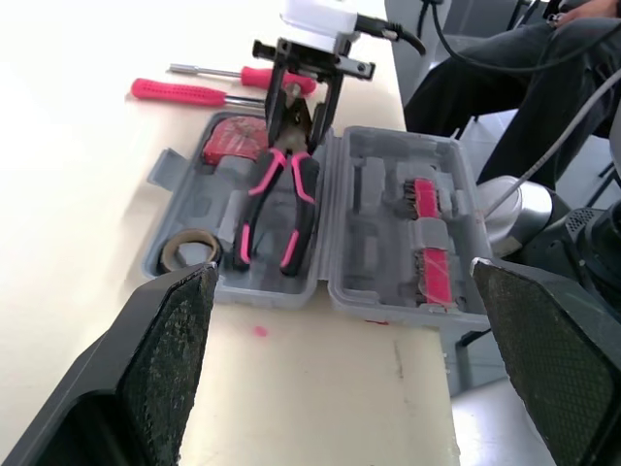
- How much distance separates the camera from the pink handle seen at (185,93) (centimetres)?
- Approx. 40.4 cm
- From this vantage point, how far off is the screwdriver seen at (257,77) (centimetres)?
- Approx. 43.1 cm
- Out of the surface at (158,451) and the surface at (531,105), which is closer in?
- The surface at (158,451)
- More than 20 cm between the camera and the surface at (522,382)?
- No
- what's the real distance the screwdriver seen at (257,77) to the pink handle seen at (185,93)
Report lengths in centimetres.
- Approx. 8.3 cm
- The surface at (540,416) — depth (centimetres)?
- Approx. 7.5 cm
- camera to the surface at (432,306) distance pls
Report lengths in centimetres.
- Approx. 24.3 cm
